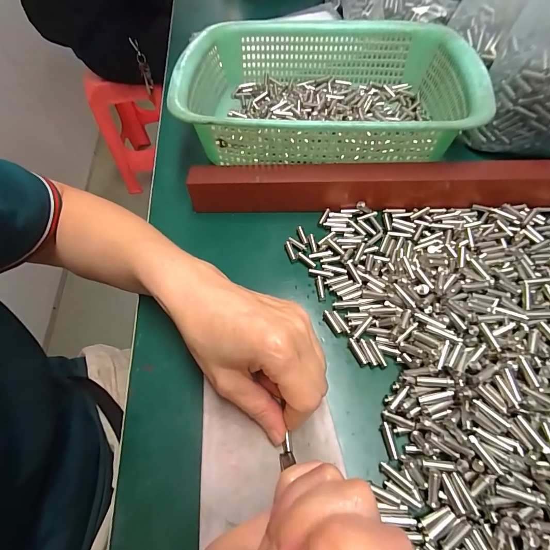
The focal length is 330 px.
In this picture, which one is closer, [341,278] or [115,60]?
[341,278]

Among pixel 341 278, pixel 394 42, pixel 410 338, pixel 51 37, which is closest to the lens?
pixel 410 338

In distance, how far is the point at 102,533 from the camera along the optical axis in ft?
1.06

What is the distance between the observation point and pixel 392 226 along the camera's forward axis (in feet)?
1.00

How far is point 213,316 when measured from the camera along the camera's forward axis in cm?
19.4

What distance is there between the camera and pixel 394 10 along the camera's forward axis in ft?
1.38

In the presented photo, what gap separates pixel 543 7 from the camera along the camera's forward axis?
30.5cm

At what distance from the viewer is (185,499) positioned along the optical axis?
194 millimetres

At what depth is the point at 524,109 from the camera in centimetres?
30.4

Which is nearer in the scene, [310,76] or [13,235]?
[13,235]

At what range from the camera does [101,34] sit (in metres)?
1.00

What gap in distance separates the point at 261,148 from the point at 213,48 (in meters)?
0.17

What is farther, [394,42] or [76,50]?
[76,50]

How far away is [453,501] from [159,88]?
1.42m

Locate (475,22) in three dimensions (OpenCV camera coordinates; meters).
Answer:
(0.220, -0.276, 0.357)

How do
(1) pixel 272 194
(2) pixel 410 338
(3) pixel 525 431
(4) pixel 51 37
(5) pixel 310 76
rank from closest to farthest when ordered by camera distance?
(3) pixel 525 431
(2) pixel 410 338
(1) pixel 272 194
(5) pixel 310 76
(4) pixel 51 37

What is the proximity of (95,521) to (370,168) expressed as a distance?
42.9cm

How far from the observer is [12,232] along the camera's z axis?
0.824 ft

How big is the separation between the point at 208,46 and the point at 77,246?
27.9 cm

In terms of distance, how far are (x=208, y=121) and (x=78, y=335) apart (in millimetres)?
636

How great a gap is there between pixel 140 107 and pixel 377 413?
172.0 centimetres

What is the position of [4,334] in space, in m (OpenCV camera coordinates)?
(-0.209, 0.046, 0.253)

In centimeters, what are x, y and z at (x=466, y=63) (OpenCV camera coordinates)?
(19.2, -21.3, 32.8)
